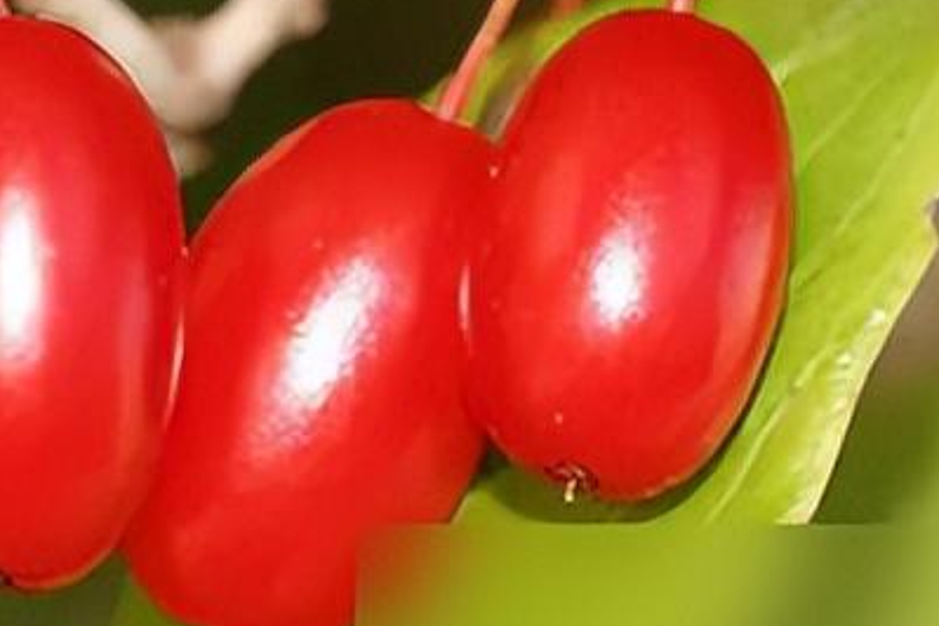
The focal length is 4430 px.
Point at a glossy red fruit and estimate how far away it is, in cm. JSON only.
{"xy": [5, 297], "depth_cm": 11.3}
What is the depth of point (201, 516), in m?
0.12
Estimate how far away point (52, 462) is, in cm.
11.4
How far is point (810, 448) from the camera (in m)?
0.12
